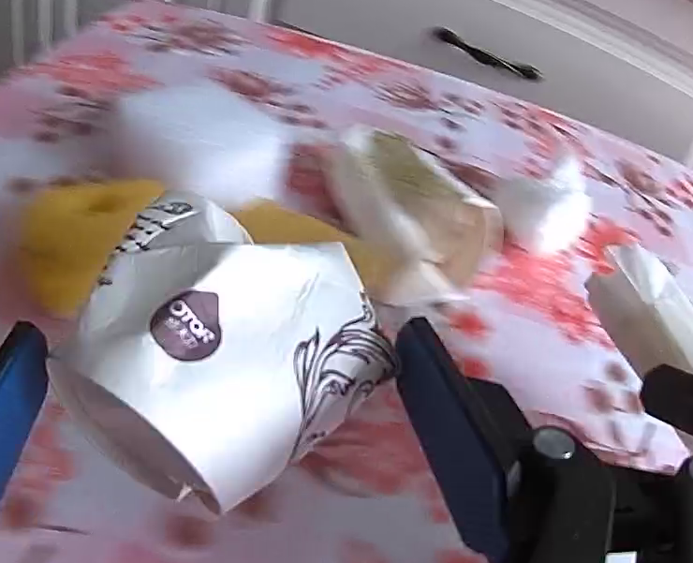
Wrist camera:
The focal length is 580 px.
<question>Determine whether the spot at 123,229 or the spot at 656,77 is closer to the camera.</question>
<answer>spot at 123,229</answer>
<question>Give the pixel coordinates of a crumpled paper cup.</question>
<answer>226,364</answer>
<question>How far off is the spot at 110,243 from whoever took this picture in centimetres?</question>
<answer>21</answer>
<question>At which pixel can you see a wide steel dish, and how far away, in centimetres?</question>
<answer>not visible</answer>
